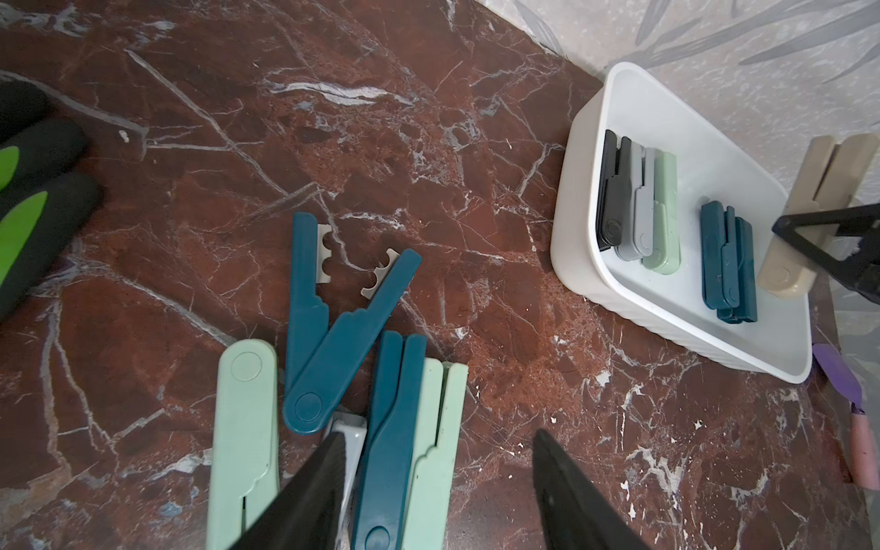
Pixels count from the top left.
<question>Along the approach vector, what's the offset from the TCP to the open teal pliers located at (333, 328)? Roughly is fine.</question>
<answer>Counting only the direction the gripper points, the open teal pliers located at (333, 328) is ahead of the jaw tips by 4 in.</answer>
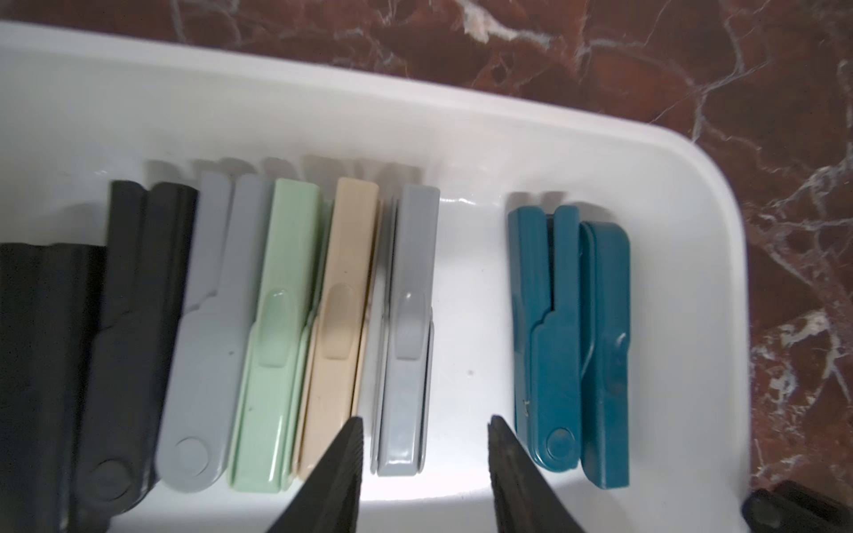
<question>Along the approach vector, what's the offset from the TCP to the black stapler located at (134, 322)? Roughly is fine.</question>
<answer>Counting only the direction the gripper points, the black stapler located at (134, 322) is ahead of the jaw tips by 2 in.</answer>
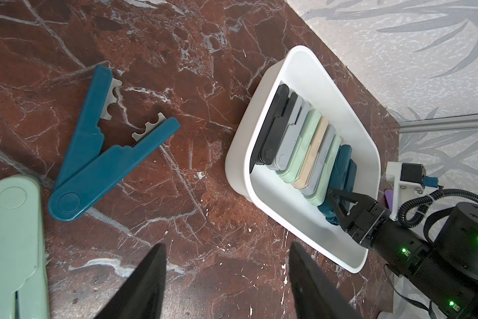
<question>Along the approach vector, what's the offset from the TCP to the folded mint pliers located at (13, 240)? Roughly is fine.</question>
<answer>Counting only the direction the gripper points, the folded mint pliers located at (13, 240) is ahead of the jaw tips by 2 in.</answer>
